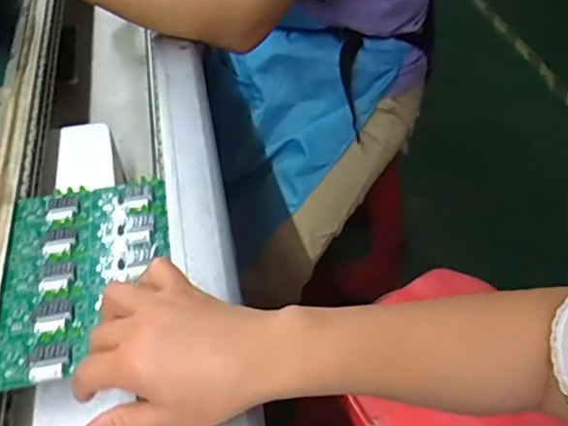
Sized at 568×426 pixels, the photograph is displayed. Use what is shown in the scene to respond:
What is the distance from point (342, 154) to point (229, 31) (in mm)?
291

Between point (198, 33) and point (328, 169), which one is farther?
point (328, 169)

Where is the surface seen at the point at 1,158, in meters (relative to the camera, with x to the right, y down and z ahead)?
(-0.256, -0.049, 0.537)

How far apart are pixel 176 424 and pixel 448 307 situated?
17.8 cm

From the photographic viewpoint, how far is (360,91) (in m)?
0.857

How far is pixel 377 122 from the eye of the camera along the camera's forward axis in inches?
35.37

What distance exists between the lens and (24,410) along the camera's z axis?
16.65 inches

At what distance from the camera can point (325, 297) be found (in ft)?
4.236

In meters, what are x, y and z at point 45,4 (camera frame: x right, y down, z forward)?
(-0.300, -0.262, 0.754)

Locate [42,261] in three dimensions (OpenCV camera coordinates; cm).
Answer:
(-19.2, 3.9, 46.4)

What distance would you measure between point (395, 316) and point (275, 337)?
0.243 ft

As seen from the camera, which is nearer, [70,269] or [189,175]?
[70,269]

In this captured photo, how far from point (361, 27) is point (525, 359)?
2.006 feet

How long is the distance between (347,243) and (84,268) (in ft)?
2.778

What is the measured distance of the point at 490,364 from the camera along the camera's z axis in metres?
0.342

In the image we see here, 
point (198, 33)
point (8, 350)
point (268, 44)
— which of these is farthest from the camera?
point (268, 44)

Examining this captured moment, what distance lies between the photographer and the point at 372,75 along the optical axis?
0.855 m

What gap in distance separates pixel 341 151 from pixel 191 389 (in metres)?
0.604

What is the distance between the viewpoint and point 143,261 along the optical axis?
45.7 cm

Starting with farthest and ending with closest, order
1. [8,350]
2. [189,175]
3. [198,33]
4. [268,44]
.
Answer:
[268,44] → [198,33] → [189,175] → [8,350]

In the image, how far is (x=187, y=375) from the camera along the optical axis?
12.68 inches

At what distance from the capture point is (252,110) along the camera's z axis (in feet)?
2.914

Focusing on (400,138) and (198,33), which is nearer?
(198,33)
